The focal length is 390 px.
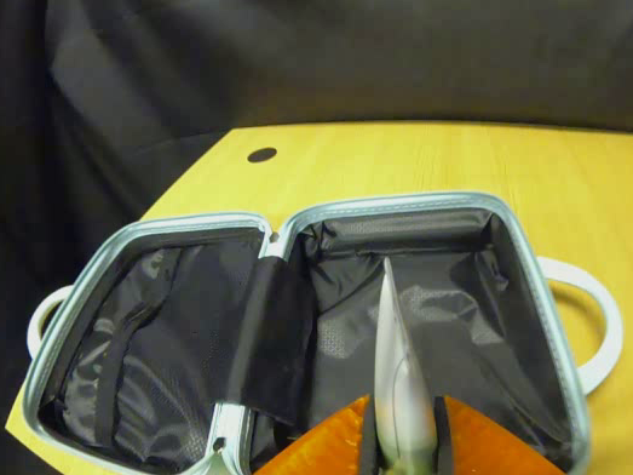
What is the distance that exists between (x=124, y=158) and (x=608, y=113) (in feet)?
3.50

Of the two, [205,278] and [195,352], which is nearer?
[195,352]

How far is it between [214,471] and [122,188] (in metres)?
0.89

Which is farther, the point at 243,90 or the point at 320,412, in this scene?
the point at 243,90

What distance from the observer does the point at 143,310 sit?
379 mm

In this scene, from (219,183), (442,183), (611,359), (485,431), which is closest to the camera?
(485,431)

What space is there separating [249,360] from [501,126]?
2.031ft

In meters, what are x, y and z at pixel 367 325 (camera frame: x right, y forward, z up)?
(0.044, 0.340, -0.090)

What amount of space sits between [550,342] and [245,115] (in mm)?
722

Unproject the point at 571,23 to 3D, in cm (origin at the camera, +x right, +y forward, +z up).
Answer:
(38.3, 43.6, 40.7)

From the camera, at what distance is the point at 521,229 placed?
0.30 metres

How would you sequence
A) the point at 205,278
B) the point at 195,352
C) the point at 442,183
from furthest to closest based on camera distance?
the point at 442,183 → the point at 205,278 → the point at 195,352

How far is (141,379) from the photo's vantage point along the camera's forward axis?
0.994ft

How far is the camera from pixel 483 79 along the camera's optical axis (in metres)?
0.56

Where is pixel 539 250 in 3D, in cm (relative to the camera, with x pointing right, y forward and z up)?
(24.2, 37.4, -1.6)

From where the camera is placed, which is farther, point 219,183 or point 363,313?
point 219,183

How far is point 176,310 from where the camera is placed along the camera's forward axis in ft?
1.19

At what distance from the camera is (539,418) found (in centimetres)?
20.9

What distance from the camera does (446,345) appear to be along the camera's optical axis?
11.88 inches

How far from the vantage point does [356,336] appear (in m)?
0.34

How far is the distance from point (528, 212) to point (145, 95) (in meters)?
0.81

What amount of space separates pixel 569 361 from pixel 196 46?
2.626 ft

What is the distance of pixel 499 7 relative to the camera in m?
0.46
